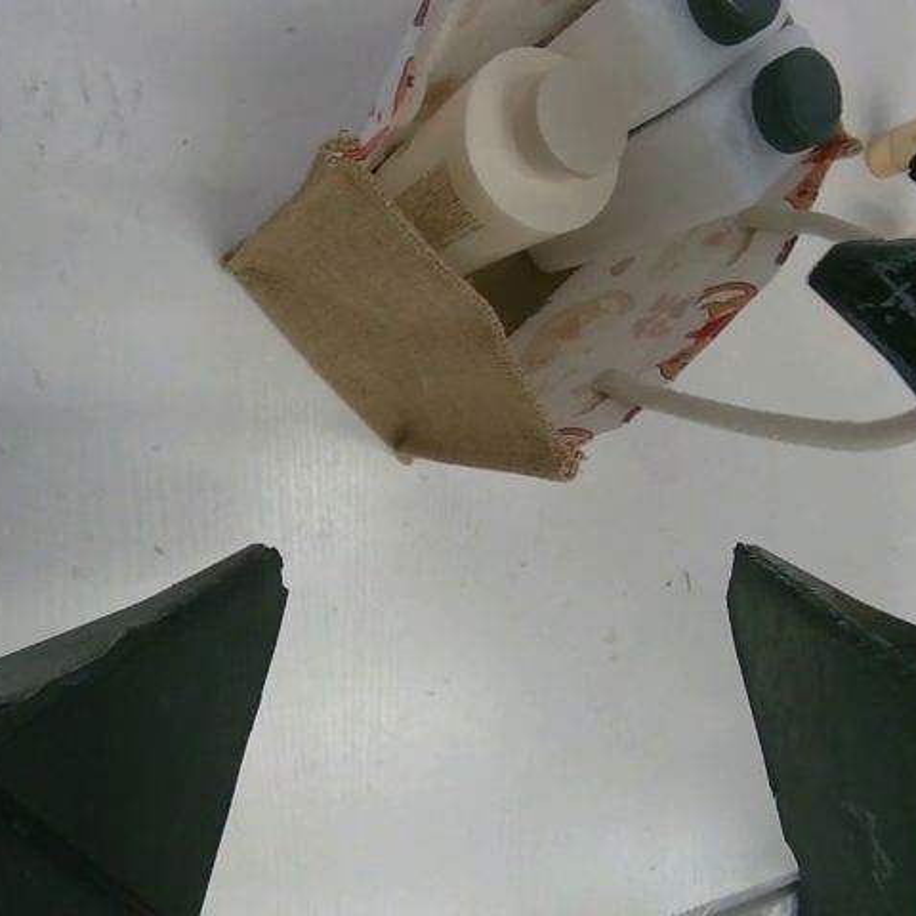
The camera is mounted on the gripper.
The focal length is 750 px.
Input: lateral offset of the cream bottle located at column 665, row 48 from the gripper fingers, in m?
Output: 0.054 m right.
Input: lateral offset of the pale looped handle located at column 901, row 430 from the gripper fingers, in m?
Output: 0.124 m right.
Input: I want to know the distance between the gripper fingertips and the white bottle located at column 512, row 166. I need it in m.
Output: 0.173 m.
